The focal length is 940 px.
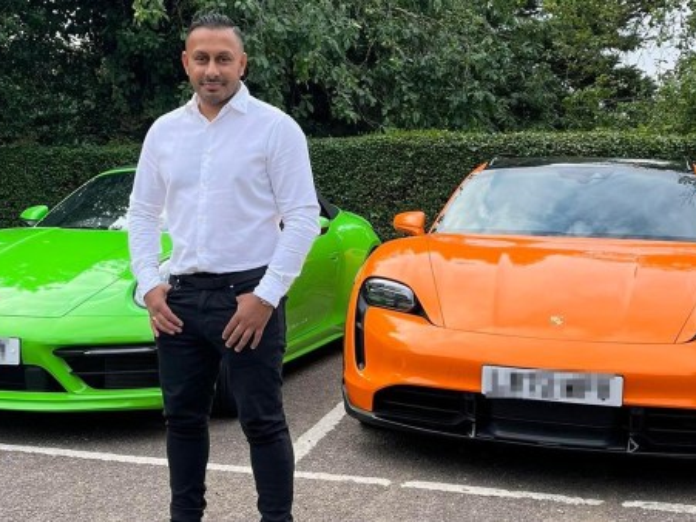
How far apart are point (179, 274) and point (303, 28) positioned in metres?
6.23

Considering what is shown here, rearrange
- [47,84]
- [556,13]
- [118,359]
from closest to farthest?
1. [118,359]
2. [47,84]
3. [556,13]

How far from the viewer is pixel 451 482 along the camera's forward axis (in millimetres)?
3683

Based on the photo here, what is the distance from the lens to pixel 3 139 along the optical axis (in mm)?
10002

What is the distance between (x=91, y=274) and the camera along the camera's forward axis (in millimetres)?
4412

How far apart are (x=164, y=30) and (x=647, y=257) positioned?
23.5ft

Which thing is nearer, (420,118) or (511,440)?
(511,440)

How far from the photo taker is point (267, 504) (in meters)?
2.66

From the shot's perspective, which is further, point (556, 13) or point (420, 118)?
point (556, 13)

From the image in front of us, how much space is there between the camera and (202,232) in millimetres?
2596

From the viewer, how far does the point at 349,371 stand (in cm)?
391

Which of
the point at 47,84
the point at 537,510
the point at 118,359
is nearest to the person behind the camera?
the point at 537,510

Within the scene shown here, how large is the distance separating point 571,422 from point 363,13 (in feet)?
25.1

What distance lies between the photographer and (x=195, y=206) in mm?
2619

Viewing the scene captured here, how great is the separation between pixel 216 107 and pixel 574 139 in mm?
5709

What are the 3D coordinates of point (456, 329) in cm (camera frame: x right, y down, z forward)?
(42, 26, 362)

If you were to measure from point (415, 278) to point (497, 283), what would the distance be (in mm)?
339

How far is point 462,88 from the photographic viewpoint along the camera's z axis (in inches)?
428

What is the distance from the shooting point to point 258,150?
257 cm

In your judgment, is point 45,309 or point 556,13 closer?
point 45,309

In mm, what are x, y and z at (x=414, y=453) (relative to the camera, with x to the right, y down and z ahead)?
(285, 825, 4036)

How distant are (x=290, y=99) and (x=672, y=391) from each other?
776 centimetres

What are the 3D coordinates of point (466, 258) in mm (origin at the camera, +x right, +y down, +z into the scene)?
(509, -10, 4034)
